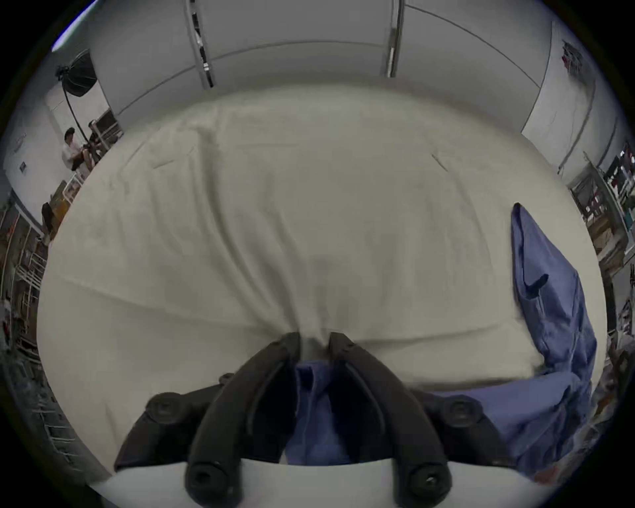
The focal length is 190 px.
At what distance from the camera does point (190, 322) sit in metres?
0.113

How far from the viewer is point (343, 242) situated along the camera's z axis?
0.453 ft

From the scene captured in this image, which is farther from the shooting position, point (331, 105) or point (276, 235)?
point (331, 105)

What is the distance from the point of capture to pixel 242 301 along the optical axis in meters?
0.120

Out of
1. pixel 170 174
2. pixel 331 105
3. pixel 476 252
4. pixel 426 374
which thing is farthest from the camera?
pixel 331 105

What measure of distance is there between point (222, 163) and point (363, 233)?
0.179m

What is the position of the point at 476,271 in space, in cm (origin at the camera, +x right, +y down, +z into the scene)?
(13.7, 1.5, 12.4)

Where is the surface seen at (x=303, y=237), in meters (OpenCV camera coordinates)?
(-0.010, -0.013, 0.140)

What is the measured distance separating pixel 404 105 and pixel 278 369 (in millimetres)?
448

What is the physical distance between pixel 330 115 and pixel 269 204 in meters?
0.195

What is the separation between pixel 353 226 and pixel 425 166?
0.433 feet

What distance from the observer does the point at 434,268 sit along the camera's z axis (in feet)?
0.417

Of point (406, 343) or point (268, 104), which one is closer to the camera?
point (406, 343)

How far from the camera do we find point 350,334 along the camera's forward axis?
11.1cm

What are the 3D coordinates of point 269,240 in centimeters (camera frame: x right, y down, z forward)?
(-3.7, -1.1, 14.0)

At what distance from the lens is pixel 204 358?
10.3cm

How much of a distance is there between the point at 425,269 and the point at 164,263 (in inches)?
8.68

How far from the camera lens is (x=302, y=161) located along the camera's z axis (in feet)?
0.589

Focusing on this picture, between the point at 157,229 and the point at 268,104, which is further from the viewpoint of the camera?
the point at 268,104

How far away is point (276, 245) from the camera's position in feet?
0.453

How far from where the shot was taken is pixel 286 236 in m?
0.141

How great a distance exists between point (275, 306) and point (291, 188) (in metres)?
0.104

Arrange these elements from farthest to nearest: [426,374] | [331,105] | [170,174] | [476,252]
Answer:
[331,105] > [170,174] > [476,252] > [426,374]
